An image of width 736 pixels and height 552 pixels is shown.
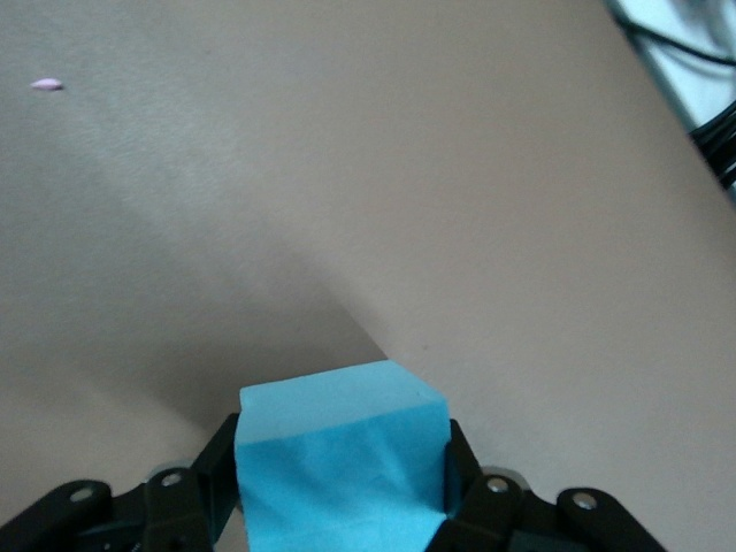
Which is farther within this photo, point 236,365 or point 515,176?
point 515,176

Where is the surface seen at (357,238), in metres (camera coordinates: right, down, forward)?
(-0.006, -0.017, 0.182)

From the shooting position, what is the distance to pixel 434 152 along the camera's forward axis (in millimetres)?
188

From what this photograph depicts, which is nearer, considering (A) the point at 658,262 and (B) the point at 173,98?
(B) the point at 173,98

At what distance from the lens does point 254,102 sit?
0.564 feet

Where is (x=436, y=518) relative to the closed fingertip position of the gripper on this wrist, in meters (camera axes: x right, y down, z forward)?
(0.030, 0.009, -0.032)

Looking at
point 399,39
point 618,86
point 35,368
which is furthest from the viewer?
point 618,86

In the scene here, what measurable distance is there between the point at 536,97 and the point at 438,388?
136 millimetres

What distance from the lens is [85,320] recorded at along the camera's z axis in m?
0.16

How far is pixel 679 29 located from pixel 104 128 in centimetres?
27.3

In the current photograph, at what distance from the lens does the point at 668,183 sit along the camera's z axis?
0.708 ft

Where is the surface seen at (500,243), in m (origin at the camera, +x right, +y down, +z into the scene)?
(0.057, -0.017, 0.196)

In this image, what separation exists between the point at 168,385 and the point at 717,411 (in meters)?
0.26

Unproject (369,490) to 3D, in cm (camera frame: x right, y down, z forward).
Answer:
(-0.1, 6.0, 12.7)

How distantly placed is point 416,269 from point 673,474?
0.17m

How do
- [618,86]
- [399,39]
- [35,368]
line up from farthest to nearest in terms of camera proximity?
1. [618,86]
2. [399,39]
3. [35,368]

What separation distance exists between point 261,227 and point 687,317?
20.9cm

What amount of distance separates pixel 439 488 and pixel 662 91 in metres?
0.23

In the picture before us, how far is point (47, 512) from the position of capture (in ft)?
0.32

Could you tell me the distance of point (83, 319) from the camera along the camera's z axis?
160 millimetres

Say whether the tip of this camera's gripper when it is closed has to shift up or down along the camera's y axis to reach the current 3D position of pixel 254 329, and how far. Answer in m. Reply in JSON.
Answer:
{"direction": "up", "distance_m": 0.043}

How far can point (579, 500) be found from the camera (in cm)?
10.2

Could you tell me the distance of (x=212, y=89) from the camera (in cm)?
16.8

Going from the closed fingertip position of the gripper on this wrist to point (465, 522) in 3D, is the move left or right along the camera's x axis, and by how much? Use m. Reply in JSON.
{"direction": "right", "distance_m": 0.030}

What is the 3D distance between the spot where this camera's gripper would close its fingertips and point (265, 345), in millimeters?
50

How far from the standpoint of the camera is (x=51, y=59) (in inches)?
6.14

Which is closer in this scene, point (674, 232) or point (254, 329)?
point (254, 329)
